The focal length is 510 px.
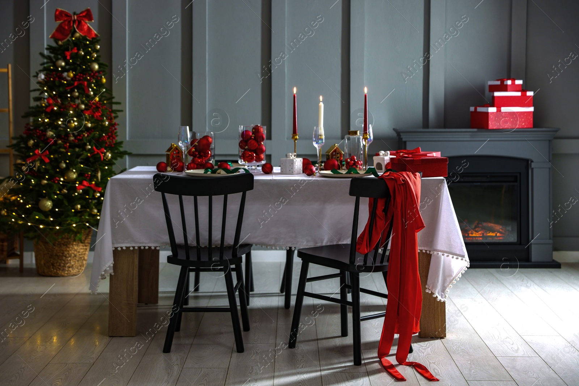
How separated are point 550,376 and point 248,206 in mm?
1498

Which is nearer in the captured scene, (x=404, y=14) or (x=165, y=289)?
(x=165, y=289)

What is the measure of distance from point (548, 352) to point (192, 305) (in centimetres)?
186

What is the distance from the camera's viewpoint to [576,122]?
4.04 meters

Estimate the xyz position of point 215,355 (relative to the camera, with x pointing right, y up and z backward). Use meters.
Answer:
(-0.34, -0.73, -2.30)

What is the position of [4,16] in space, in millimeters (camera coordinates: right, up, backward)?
(-2170, 1349, -3893)

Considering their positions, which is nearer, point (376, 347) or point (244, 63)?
point (376, 347)

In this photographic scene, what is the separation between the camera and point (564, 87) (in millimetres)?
4031

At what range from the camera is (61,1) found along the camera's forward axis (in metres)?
3.93

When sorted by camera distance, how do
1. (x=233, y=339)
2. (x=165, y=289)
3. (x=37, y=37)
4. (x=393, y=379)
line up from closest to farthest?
(x=393, y=379) < (x=233, y=339) < (x=165, y=289) < (x=37, y=37)

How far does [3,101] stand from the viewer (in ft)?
12.9

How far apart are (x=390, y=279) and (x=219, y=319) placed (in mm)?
1046

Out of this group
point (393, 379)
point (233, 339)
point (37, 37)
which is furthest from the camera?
point (37, 37)

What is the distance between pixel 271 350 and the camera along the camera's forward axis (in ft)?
7.74

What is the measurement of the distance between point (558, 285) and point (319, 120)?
2.11 meters

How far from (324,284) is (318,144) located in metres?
1.17

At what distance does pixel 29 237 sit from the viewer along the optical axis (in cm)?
347

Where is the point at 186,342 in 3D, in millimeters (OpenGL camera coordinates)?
(-494, -719, -2449)

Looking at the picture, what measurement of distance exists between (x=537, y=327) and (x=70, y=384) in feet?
7.32

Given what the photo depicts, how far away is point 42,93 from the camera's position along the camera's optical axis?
3.62m

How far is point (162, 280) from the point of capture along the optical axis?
11.6 ft

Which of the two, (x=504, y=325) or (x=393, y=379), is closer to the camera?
(x=393, y=379)

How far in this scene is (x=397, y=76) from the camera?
4055 mm
